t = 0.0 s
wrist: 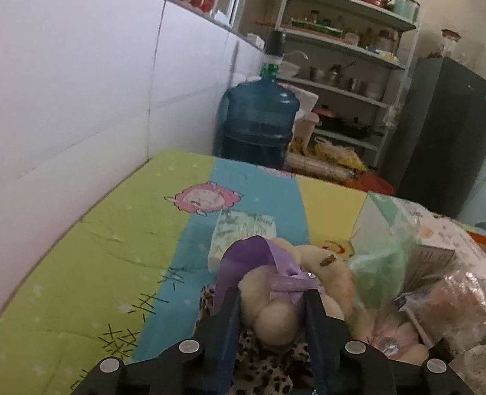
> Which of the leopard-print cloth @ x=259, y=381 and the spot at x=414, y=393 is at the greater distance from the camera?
The leopard-print cloth @ x=259, y=381
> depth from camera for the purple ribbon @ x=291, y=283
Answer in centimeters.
Around 11.1 cm
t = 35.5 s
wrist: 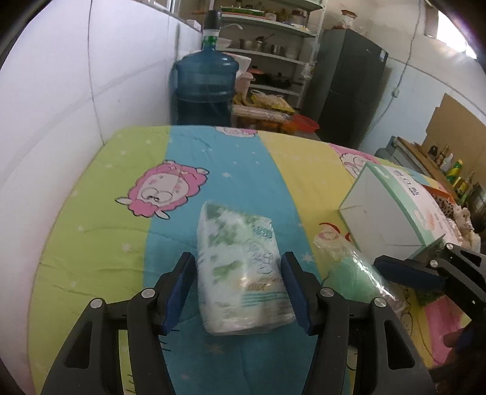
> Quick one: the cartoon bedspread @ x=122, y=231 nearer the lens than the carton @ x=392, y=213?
No
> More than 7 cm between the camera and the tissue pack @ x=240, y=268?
Yes
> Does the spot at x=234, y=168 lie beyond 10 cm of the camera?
Yes
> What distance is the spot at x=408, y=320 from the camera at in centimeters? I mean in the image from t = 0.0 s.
Around 15.0 cm
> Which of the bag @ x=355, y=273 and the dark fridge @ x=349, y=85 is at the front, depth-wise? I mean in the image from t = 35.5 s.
The bag
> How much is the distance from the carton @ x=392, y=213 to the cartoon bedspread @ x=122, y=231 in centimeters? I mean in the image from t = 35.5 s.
Around 21.0 cm
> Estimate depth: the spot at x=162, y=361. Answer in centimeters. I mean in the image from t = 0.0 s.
Around 7.0 cm
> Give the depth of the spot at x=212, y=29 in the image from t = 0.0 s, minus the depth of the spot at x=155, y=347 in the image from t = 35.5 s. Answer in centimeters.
52.6 cm
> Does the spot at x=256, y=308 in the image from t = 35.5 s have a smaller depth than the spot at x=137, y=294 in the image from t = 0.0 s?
Yes
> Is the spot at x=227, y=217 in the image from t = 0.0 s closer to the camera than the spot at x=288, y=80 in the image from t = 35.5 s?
Yes
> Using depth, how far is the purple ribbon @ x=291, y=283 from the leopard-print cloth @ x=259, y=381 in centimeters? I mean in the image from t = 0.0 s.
Around 6.1 cm
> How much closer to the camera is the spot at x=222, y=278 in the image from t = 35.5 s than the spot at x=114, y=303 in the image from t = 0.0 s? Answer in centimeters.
8.0 cm
